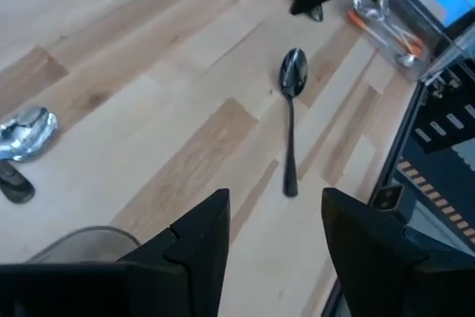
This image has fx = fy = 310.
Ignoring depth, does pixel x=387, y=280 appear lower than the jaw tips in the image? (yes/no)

Yes.

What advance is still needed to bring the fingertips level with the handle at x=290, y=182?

243 mm forward.

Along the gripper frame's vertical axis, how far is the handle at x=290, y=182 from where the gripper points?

Move the gripper 111 mm down.

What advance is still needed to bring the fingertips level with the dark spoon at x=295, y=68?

338 mm forward.

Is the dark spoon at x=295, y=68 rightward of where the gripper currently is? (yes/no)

yes

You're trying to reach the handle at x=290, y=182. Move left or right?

Looks like right.

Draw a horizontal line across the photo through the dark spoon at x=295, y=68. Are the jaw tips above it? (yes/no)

No.

